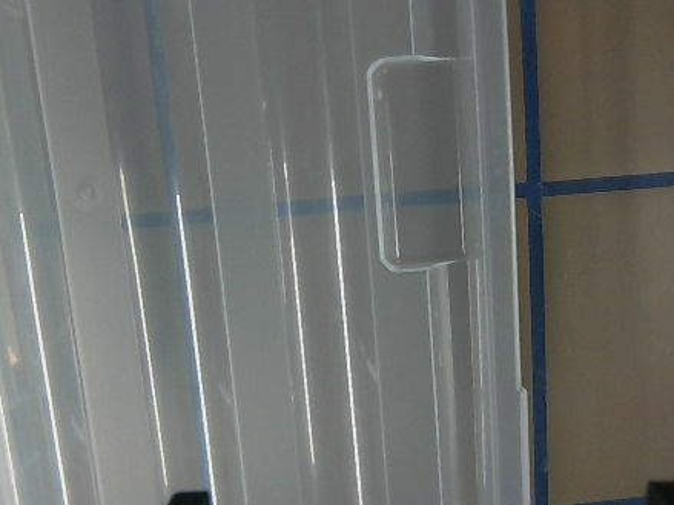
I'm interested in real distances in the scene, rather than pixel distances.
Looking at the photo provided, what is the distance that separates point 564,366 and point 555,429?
0.048 metres

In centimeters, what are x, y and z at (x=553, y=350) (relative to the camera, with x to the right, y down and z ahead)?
(15.3, 6.9, 49.8)

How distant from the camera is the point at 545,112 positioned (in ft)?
1.535

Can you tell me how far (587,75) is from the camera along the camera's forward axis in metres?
0.464

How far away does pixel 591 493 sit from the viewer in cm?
51.8

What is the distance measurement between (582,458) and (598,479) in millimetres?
22

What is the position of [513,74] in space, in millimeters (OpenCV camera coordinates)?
(116, -117, 463)

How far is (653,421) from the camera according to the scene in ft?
1.671

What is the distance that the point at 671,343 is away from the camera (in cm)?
49.9

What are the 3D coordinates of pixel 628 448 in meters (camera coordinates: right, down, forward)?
(0.213, 0.143, 0.512)

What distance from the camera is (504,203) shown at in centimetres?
29.9

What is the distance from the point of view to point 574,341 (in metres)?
0.497

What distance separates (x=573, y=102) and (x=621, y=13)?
64 millimetres

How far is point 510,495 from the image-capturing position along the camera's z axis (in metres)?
0.328

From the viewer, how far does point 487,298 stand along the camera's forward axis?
1.031 ft

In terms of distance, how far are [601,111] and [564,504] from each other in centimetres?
28.4

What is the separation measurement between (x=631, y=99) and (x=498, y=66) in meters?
0.217

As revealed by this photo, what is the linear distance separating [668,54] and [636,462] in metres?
0.291
